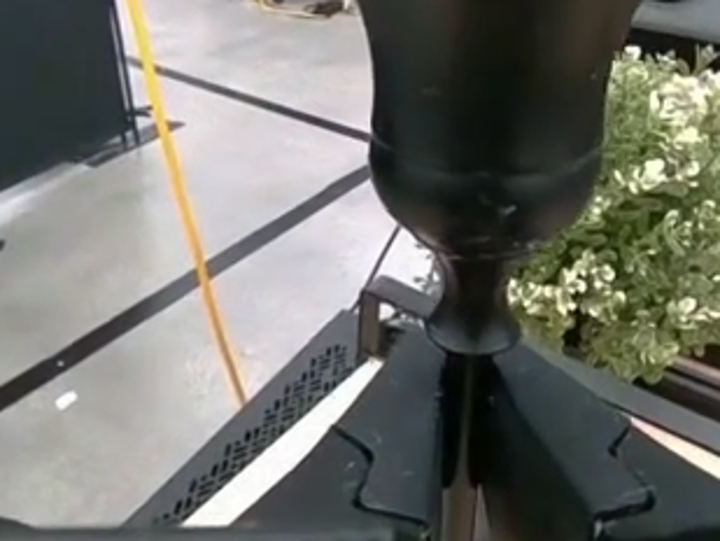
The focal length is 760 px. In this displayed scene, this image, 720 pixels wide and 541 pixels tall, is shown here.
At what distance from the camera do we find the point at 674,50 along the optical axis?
66.6 cm

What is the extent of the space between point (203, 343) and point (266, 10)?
9.127 feet

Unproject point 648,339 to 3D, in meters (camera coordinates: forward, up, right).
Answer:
(0.311, -0.028, 0.120)

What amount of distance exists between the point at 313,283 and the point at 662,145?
171.1 cm

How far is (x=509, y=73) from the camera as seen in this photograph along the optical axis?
0.247ft

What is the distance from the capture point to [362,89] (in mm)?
3133

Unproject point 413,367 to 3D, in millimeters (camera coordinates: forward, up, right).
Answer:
(93, -12, 7)

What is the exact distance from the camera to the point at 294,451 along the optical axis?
232 millimetres

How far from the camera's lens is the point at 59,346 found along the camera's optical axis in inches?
70.15

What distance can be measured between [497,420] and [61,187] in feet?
8.359

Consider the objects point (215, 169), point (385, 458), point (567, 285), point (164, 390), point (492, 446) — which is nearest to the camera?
point (385, 458)

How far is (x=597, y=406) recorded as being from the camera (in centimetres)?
8.0

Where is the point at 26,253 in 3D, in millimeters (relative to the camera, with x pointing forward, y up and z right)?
(2112, 50, -926)

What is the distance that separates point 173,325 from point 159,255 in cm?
32.8

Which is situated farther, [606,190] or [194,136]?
[194,136]

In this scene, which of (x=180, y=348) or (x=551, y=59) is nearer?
(x=551, y=59)

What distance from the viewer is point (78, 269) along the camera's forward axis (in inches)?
80.73

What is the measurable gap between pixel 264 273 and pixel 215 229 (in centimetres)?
27.7

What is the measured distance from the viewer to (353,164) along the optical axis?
2.560 m

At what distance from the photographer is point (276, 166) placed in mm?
2558

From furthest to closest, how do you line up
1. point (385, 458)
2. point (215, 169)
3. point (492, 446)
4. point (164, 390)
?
point (215, 169) → point (164, 390) → point (492, 446) → point (385, 458)

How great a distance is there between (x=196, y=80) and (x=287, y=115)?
21.32 inches

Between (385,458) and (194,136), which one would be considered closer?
(385,458)
